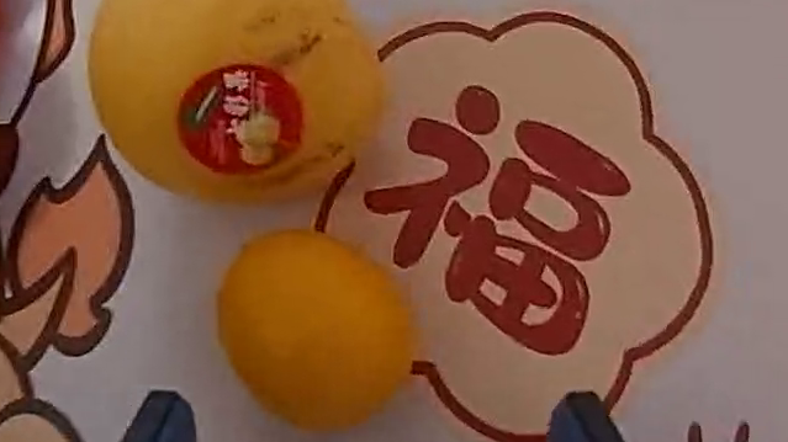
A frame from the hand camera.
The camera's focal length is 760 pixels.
If the stickered yellow pear @ (234,58) were pushed to the left in the image, would it end up nearer the photo's centre?
no
If you cropped rows off the top of the photo one at a time, which of the small yellow citrus @ (311,330) or the stickered yellow pear @ (234,58) would disappear first?
the stickered yellow pear
Were the photo printed and hung upside down on a wall, which of the small yellow citrus @ (311,330) or the stickered yellow pear @ (234,58) would be seen nearer the floor?
the stickered yellow pear
